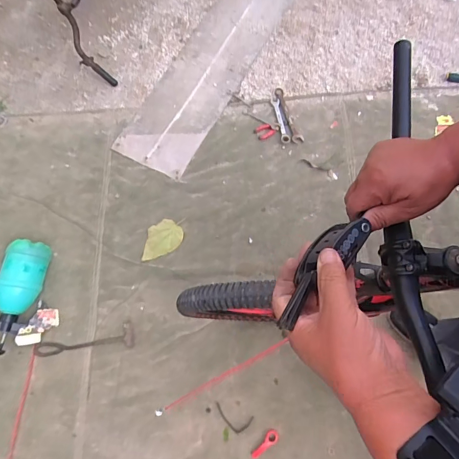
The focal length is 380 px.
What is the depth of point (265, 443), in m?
1.101
